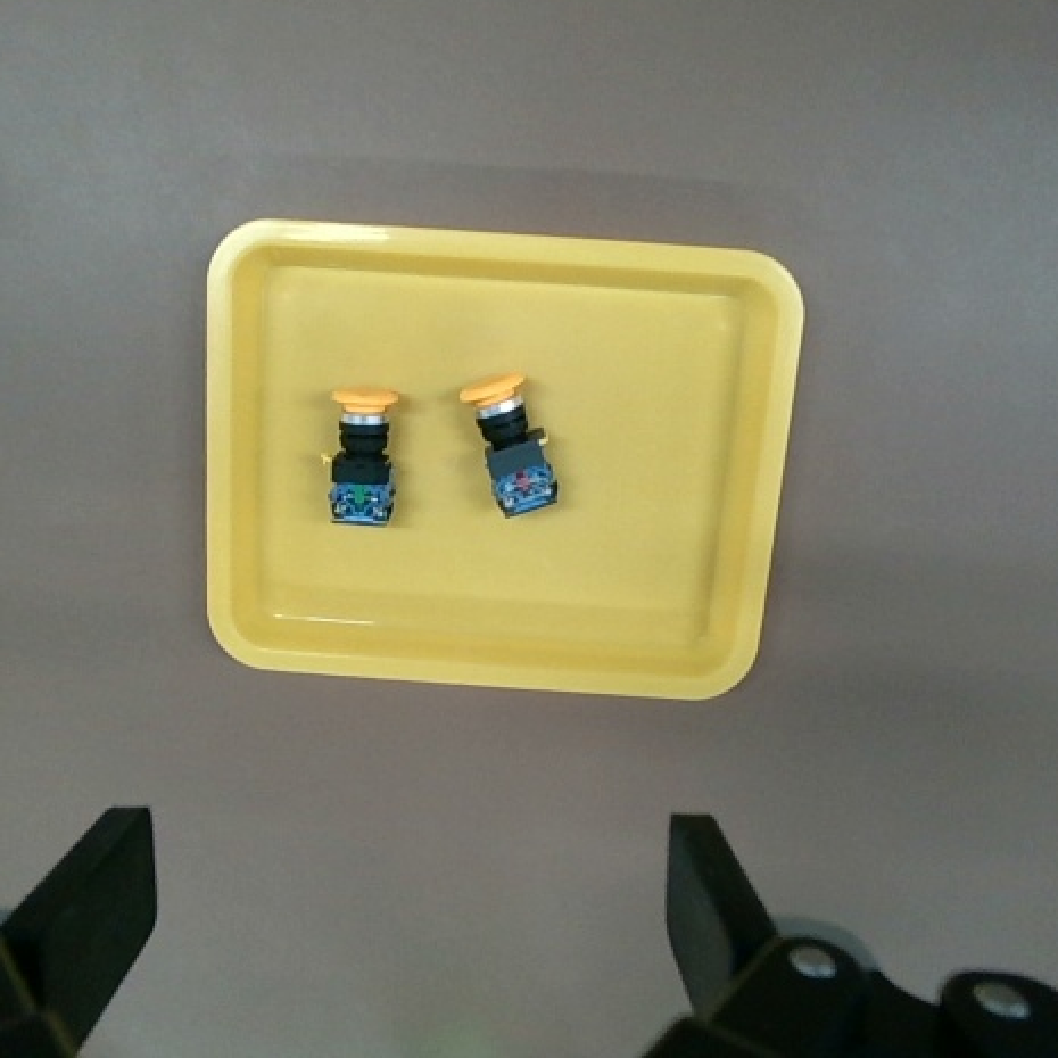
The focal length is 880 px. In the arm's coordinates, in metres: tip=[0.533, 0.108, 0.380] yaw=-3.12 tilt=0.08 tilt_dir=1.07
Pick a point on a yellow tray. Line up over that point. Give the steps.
Yellow tray: pixel (499, 656)
Spot straight below the gripper: (479, 498)
Error right in the image ~ 0.011 m
Error up in the image ~ -0.098 m
Image right, in the arm's axes = (cos(yaw), sin(yaw)) = (cos(-3.12), sin(-3.12)) = (-1.000, -0.022)
Image up, in the arm's axes = (-sin(yaw), cos(yaw)) = (0.022, -1.000)
Move = error right * image right + error up * image up = 0.011 * (-1.000, -0.022) + (-0.098) * (0.022, -1.000) = (-0.013, 0.098) m
Goal = tip + move = (0.533, 0.108) + (-0.013, 0.098) = (0.520, 0.206) m
Length of the move = sqrt((-0.013)**2 + 0.098**2) = 0.099 m
Already lined up (within 0.02 m)? 0.099 >= 0.02, so no
